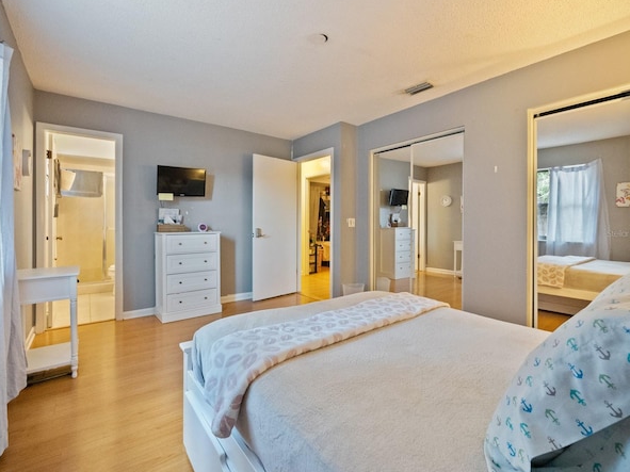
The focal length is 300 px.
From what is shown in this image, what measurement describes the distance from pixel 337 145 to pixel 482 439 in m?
3.62

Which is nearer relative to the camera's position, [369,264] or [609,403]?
[609,403]

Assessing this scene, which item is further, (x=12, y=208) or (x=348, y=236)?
(x=348, y=236)

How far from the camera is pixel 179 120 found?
12.4ft

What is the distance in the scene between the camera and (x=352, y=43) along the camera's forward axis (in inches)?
87.1

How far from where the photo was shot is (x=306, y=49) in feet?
7.48

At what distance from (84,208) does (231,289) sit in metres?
3.14

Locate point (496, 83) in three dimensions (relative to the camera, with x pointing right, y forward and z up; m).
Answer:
(1.59, 2.72, 1.35)

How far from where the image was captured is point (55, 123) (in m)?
3.06

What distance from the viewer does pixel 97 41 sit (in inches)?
84.7

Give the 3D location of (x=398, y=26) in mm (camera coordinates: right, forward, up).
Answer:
(551, 2031, 1400)

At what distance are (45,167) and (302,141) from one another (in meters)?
3.11

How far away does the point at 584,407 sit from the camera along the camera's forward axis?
1.84 feet

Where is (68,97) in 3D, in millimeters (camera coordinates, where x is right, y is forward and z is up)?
(-2595, 3109, 1460)

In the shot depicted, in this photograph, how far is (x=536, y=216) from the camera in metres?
2.56

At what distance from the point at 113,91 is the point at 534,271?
4.23 m

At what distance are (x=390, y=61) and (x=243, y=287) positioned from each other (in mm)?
3337

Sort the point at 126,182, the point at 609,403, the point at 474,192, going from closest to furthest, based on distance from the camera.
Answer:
1. the point at 609,403
2. the point at 474,192
3. the point at 126,182

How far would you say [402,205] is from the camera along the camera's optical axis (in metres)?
3.87

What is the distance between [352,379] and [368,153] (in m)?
3.36

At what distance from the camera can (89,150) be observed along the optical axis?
4.52 m

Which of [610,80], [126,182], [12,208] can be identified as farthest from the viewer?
[126,182]
